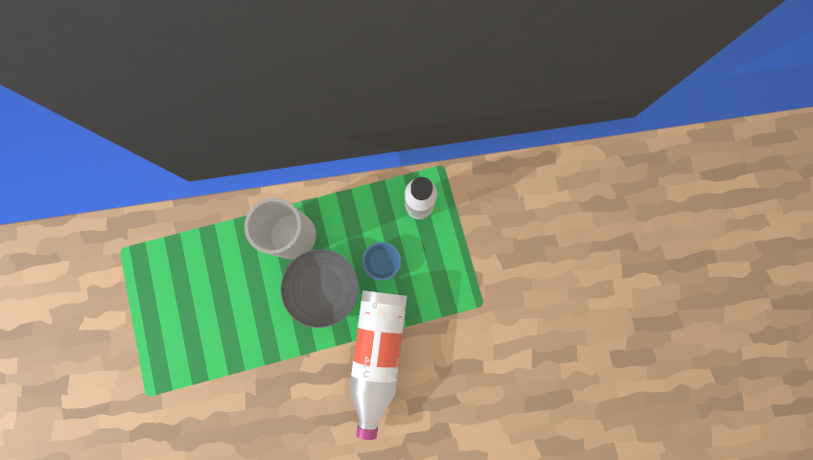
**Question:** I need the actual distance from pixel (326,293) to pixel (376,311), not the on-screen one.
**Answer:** 10.6cm.

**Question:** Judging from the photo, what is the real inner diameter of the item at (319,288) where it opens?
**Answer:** 11.3cm.

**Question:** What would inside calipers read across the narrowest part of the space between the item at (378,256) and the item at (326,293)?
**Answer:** 1.4cm.

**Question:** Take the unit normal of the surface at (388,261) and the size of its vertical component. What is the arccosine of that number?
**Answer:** 1 degree.

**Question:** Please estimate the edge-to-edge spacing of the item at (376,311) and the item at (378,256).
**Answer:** 1.8cm.

